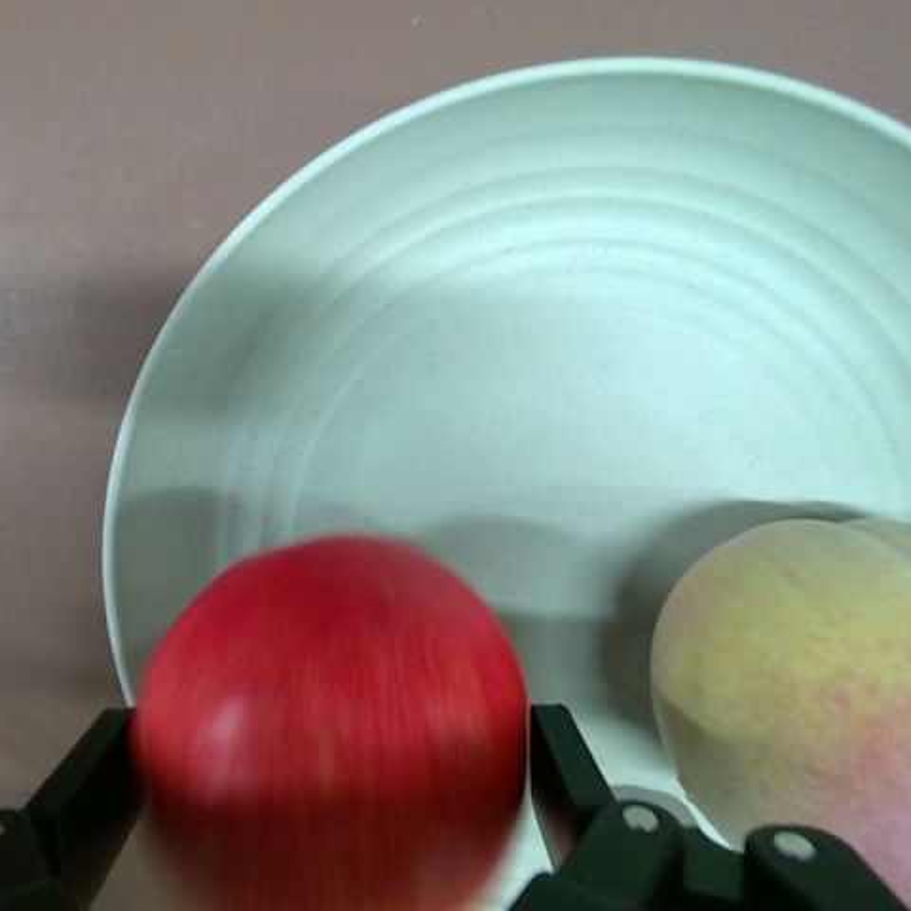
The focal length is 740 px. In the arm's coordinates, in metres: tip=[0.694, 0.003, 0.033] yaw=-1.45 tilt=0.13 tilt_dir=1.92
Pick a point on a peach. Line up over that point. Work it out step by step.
Peach: pixel (820, 655)
Spot straight below the gripper: (335, 725)
Error right in the picture ≈ 0.090 m
Error up in the picture ≈ 0.029 m
Picture right, in the arm's axes = (cos(yaw), sin(yaw)) = (cos(-1.45), sin(-1.45)) = (0.121, -0.993)
Picture up, in the arm's axes = (-sin(yaw), cos(yaw)) = (0.993, 0.121)
Move = error right × picture right + error up × picture up = 0.090 × (0.121, -0.993) + 0.029 × (0.993, 0.121) = (0.040, -0.086) m
Goal = tip + move = (0.694, 0.003) + (0.040, -0.086) = (0.734, -0.083) m
Length of the move = √(0.040² + (-0.086)²) = 0.095 m
Lined up to begin with (within 0.02 m)? 0.095 ≥ 0.02, so no
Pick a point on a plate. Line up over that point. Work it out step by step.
Plate: pixel (593, 317)
Spot straight below the gripper: (335, 725)
Error right in the picture ≈ 0.058 m
Error up in the picture ≈ 0.090 m
Picture right, in the arm's axes = (cos(yaw), sin(yaw)) = (cos(-1.45), sin(-1.45)) = (0.121, -0.993)
Picture up, in the arm's axes = (-sin(yaw), cos(yaw)) = (0.993, 0.121)
Move = error right × picture right + error up × picture up = 0.058 × (0.121, -0.993) + 0.090 × (0.993, 0.121) = (0.096, -0.047) m
Goal = tip + move = (0.694, 0.003) + (0.096, -0.047) = (0.790, -0.044) m
Length of the move = √(0.096² + (-0.047)²) = 0.107 m
Lined up to begin with (within 0.02 m)? 0.107 ≥ 0.02, so no
